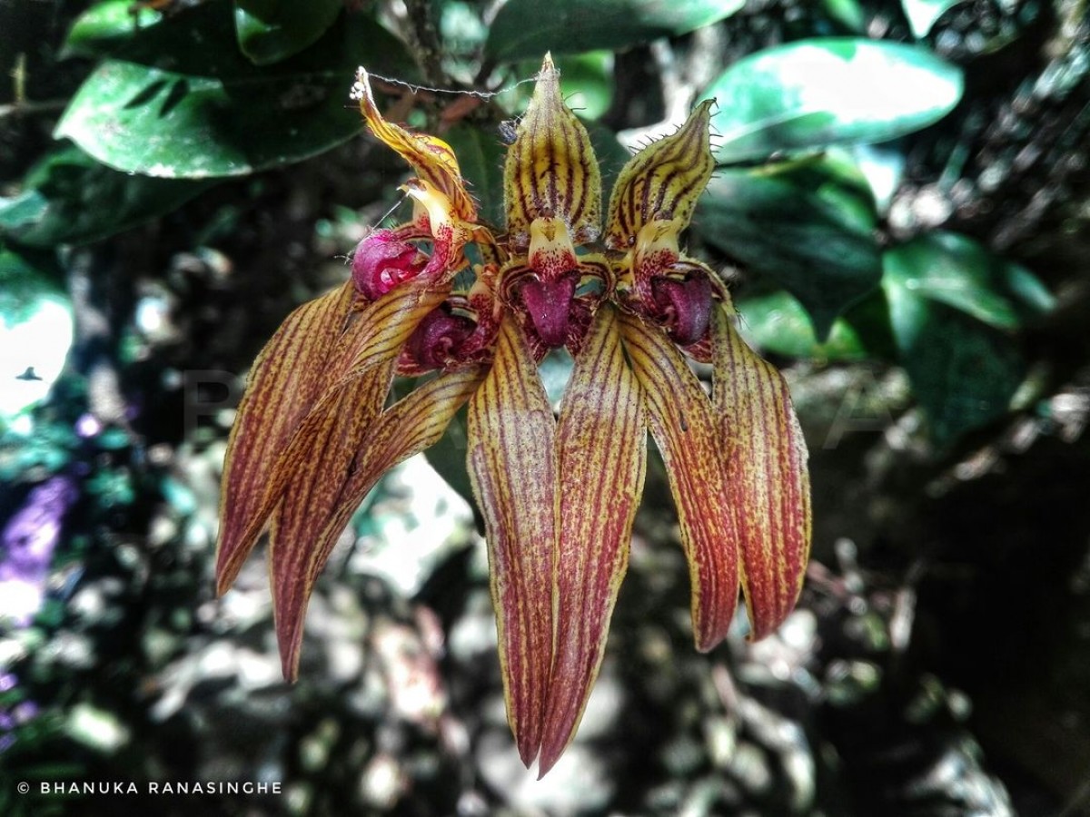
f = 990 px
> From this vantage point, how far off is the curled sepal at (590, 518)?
75 mm.
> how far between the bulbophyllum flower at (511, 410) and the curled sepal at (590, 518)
11 mm.
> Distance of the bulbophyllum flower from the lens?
79 mm.
